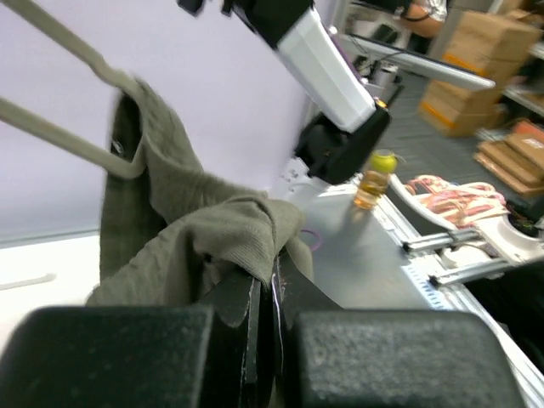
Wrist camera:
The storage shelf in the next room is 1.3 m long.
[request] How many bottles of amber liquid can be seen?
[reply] There is one bottle of amber liquid.
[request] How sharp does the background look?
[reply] Blurry and out of focus.
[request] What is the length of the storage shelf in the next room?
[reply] The storage shelf in the next room is 1.3 m long.
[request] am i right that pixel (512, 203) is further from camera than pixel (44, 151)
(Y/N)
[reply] Y
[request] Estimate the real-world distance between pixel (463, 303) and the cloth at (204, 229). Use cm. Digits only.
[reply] 81.7
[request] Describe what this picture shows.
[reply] A dark gripper holds a bunched olive-grey fabric item with straps over a light work surface, with a white-and-black robot arm, a small bottle and cardboard boxes in the blurry background.
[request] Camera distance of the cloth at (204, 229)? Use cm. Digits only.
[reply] 11.7
